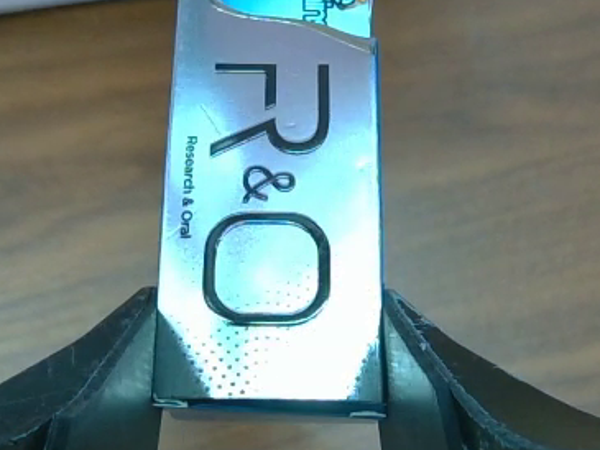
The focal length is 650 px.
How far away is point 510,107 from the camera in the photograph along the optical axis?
286 millimetres

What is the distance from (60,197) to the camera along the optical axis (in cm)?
25.6

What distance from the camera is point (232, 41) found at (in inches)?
5.78

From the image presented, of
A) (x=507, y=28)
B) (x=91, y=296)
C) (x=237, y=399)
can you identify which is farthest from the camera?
(x=507, y=28)

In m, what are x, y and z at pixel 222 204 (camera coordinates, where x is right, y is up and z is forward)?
(-0.016, 0.004, 0.134)

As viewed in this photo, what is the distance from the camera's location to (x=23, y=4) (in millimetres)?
259

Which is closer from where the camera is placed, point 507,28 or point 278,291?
point 278,291

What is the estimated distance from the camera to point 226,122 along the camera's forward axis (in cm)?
14.0

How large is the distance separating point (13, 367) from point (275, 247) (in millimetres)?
153

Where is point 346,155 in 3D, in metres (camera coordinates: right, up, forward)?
(0.010, 0.015, 0.139)

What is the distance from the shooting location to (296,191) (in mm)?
136

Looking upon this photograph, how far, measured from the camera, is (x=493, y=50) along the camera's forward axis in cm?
29.4

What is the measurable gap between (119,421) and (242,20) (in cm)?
9.5

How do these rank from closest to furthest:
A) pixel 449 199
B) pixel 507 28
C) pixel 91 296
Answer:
1. pixel 91 296
2. pixel 449 199
3. pixel 507 28

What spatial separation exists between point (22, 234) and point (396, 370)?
19.5cm

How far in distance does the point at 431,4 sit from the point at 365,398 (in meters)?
0.22

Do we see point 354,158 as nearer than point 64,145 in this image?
Yes

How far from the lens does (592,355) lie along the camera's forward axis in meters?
0.26

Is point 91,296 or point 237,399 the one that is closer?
point 237,399

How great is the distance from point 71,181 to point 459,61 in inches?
6.91

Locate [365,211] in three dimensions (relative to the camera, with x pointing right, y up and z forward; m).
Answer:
(0.014, 0.003, 0.135)

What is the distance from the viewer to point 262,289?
0.13 metres

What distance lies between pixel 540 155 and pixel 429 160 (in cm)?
4.9
